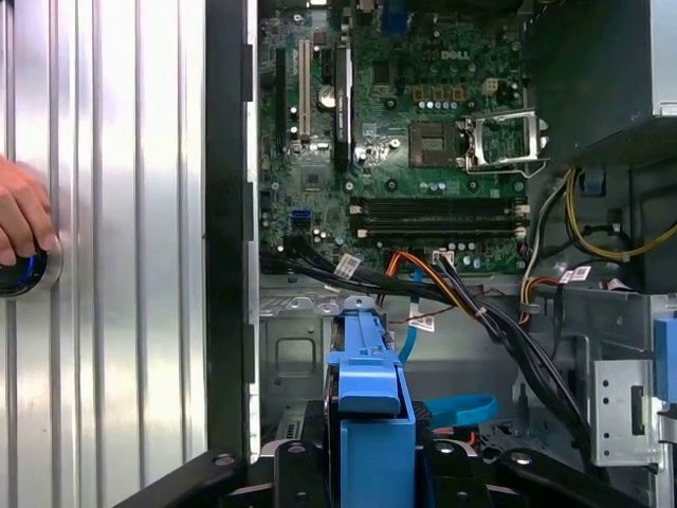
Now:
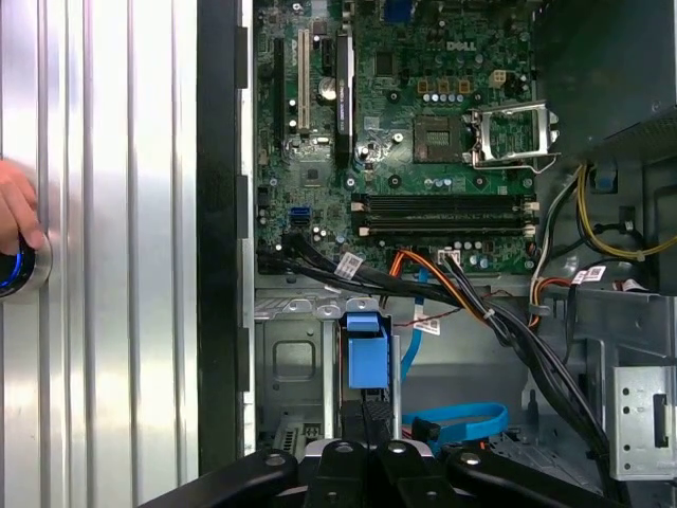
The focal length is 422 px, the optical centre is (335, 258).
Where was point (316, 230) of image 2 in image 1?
[316, 232]
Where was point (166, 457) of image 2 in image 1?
[172, 450]
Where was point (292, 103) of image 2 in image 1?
[293, 110]
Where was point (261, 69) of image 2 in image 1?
[264, 77]
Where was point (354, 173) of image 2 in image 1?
[353, 177]
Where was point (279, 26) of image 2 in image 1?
[281, 37]
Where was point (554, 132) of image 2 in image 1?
[544, 138]
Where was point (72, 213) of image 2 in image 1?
[82, 215]
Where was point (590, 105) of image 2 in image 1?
[577, 113]
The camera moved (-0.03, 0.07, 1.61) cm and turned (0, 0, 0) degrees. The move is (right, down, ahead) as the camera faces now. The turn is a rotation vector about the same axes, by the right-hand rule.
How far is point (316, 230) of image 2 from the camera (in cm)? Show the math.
Match in image 1: (316, 232)
Lens distortion: small
With the camera's turn undone = (316, 232) rotated by (0, 0, 0) degrees = (316, 232)
Parallax in y = 232 - 230 = 2 px, too small to triangulate
Depth ≈ 35.4 cm
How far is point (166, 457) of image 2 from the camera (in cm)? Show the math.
Match in image 1: (172, 450)
Lens distortion: small
With the camera's turn undone = (172, 450) rotated by (0, 0, 0) degrees = (172, 450)
Parallax in y = 450 - 457 = -7 px, too small to triangulate
Depth ≈ 37.5 cm
